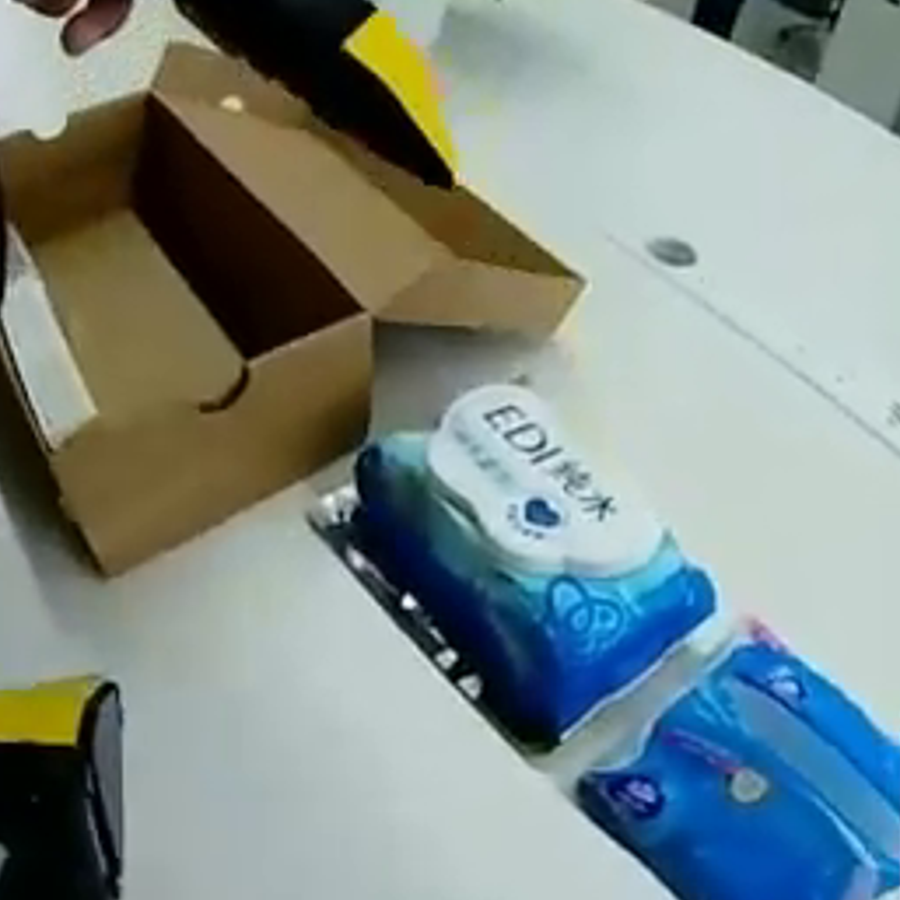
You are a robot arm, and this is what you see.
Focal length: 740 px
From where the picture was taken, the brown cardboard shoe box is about forty-three centimetres away.
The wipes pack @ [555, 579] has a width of thirteen centimetres.
